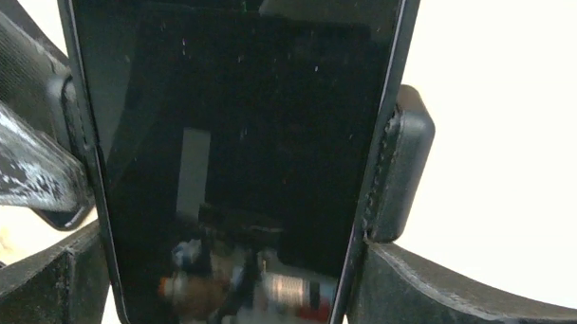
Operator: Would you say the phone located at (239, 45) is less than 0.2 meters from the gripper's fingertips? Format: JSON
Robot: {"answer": true}
